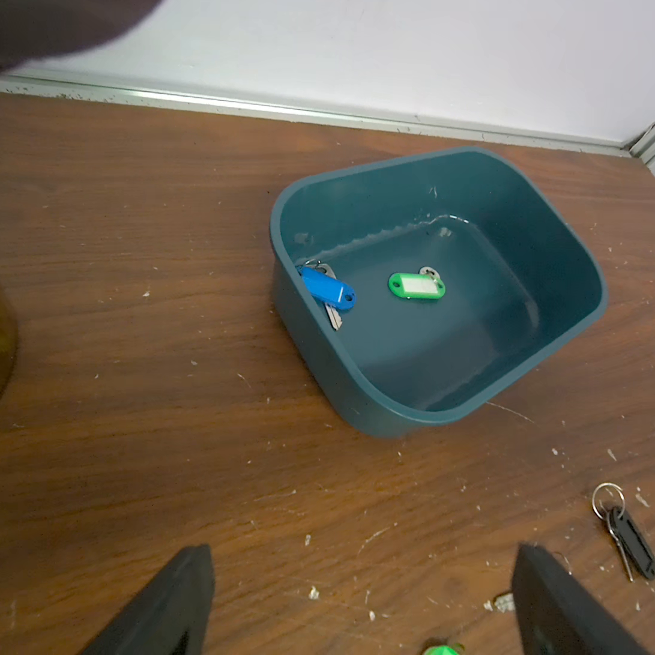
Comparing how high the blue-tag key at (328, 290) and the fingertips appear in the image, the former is higher.
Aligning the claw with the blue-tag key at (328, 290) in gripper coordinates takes 19 millimeters left and 26 millimeters down.
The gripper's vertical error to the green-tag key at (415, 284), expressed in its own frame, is 35 millimeters down.
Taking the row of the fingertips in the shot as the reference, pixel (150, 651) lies below it.
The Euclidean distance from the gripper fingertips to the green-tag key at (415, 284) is 252 millimeters.
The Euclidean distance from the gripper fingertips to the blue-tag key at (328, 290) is 212 millimeters.
